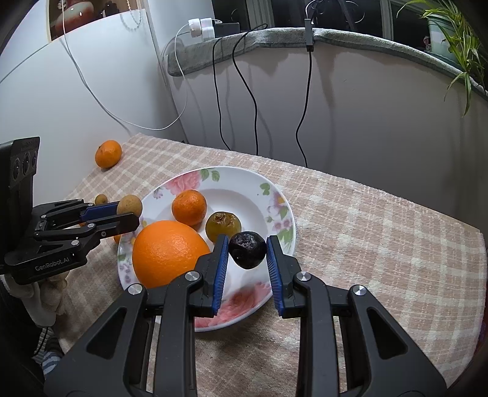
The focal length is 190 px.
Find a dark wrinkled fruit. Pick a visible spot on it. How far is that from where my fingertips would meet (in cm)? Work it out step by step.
Where the fingertips would meet: pixel (247, 244), depth ≈ 12.9 cm
Dark wrinkled fruit: pixel (247, 250), depth ≈ 10.9 cm
Ahead = object depth - fingertip depth = 10.9 - 12.9 = -2.0 cm
Right of the fingertips ≈ 0.0 cm
Down from the fingertips ≈ -0.2 cm
Straight-line distance = √(ahead² + right² + down²) = √((-2.0)² + 0.0² + (-0.2)²) = 2.0 cm
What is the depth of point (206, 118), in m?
0.520
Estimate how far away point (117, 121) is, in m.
0.403
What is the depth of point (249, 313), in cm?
10.5
